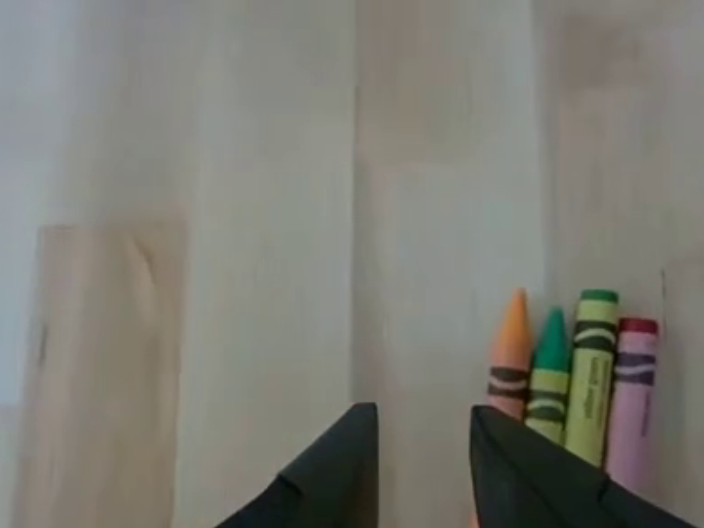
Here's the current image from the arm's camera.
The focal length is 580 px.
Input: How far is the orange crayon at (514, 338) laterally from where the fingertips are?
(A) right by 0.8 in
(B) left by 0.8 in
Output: A
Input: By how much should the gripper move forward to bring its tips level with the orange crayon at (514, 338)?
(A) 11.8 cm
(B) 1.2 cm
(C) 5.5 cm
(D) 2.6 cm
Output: D
